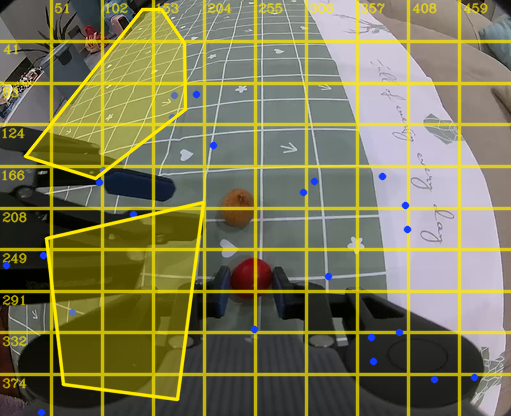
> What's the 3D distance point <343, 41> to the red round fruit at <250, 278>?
around 37.5 cm
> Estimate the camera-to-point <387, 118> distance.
around 21.6 cm
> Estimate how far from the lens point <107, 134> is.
around 26.8 cm
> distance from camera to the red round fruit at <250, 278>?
around 14.0 cm
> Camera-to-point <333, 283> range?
around 16.5 cm
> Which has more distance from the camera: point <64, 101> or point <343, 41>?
point <64, 101>
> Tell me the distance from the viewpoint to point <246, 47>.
around 29.9 cm
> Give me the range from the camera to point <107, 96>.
around 31.0 cm
